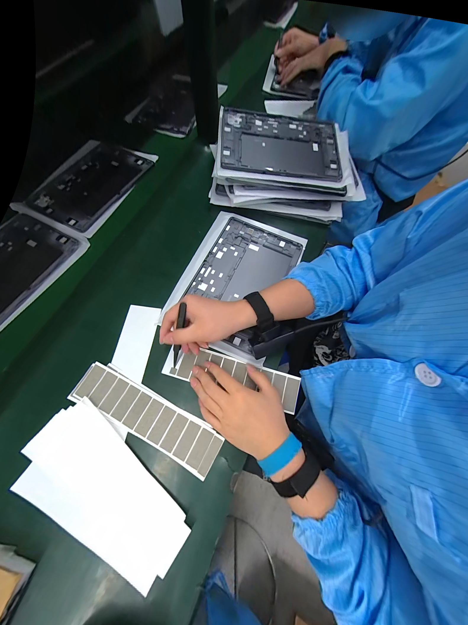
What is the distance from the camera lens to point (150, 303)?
0.389 metres

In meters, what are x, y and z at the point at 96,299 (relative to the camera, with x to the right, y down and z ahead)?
(-0.250, -0.025, 0.390)

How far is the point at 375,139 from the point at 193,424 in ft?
2.346

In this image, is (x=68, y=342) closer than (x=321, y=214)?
Yes

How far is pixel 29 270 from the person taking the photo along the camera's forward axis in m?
0.417

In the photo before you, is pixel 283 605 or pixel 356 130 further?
pixel 283 605

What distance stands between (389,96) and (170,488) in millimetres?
805

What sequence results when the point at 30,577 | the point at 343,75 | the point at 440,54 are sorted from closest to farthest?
1. the point at 30,577
2. the point at 440,54
3. the point at 343,75

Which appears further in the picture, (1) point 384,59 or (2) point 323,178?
(1) point 384,59

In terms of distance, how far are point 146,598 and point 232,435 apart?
19.4 cm

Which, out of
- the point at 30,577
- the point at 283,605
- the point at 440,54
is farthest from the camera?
the point at 283,605

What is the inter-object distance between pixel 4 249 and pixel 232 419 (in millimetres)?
556

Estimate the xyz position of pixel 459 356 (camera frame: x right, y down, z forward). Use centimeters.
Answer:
(17.8, 3.5, 16.9)

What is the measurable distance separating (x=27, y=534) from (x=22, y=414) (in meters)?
0.146

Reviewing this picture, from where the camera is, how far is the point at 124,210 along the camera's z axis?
18.64 inches

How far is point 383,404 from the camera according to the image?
20.3 cm

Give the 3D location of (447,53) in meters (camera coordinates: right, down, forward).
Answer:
(0.379, -0.459, 0.380)

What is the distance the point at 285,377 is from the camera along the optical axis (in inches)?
13.83

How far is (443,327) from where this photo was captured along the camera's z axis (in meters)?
0.184

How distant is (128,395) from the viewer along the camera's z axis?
1.081 ft

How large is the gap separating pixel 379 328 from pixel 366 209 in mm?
661

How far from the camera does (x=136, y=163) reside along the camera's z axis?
0.549 meters

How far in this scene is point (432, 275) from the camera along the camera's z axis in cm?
21.0
